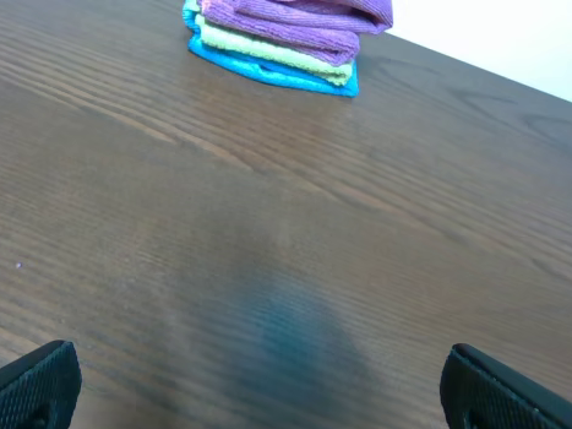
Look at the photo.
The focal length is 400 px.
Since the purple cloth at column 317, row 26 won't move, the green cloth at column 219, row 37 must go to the right in the image to meet it.
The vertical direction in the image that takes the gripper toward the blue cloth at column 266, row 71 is up.
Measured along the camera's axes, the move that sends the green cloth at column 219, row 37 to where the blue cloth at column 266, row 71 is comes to 1.7 inches to the right, 0.9 inches down and 0.8 inches forward.
